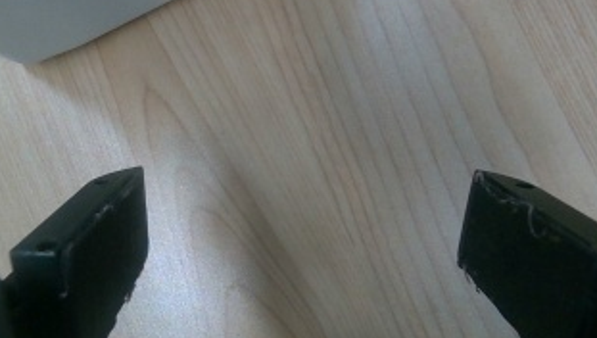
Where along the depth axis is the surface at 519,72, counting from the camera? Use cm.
15.4 cm

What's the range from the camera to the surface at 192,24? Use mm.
148 mm

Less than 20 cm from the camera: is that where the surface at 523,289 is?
yep

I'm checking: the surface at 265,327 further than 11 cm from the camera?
yep

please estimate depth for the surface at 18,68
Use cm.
14.4 cm

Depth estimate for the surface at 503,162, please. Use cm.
15.2 cm

